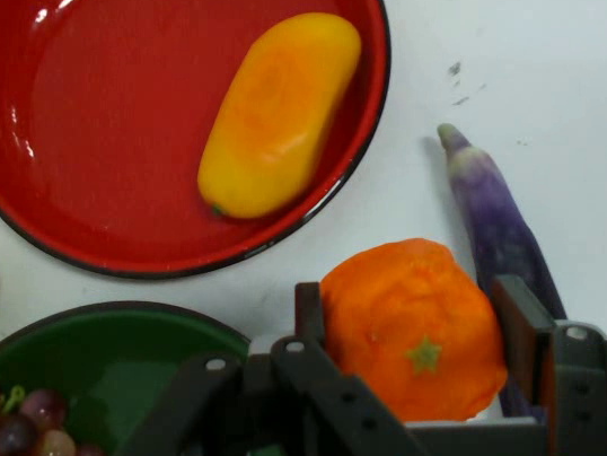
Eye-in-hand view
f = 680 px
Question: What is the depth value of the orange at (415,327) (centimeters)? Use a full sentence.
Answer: The camera sees the orange at (415,327) at a depth of 17.1cm.

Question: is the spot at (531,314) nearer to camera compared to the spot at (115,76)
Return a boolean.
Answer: true

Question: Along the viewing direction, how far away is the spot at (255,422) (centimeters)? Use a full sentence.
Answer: From where the picture was taken, the spot at (255,422) is about 13.8cm away.

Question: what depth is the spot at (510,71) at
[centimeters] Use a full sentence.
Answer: Seen from the camera, the spot at (510,71) lies at a depth of 39.2cm.

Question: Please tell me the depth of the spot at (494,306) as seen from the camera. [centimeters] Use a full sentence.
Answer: The range from the camera to the spot at (494,306) is 18.7cm.

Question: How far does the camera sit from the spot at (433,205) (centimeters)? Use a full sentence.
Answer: The distance from the camera to the spot at (433,205) is 37.3cm.

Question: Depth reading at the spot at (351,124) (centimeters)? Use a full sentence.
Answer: Along the camera's viewing axis, the spot at (351,124) is 36.6cm out.

